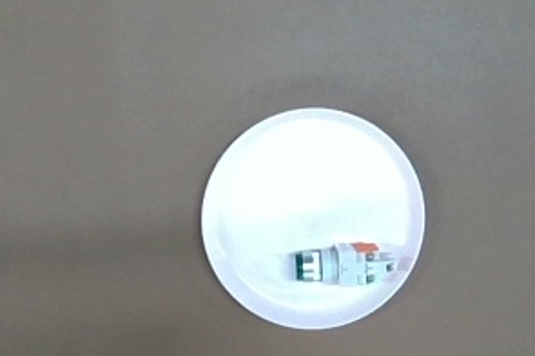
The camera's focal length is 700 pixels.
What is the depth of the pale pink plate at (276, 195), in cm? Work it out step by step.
Real size ≈ 18.5 cm
Edge pixels: (202, 218), (425, 218)
Size in the image = 425 - 202 = 223 px
Distance from the camera = focal length · real size / size in the image = 700 · 18.5 / 223 = 58.1 cm
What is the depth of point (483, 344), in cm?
61.2
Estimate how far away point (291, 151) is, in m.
0.584
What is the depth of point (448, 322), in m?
0.610
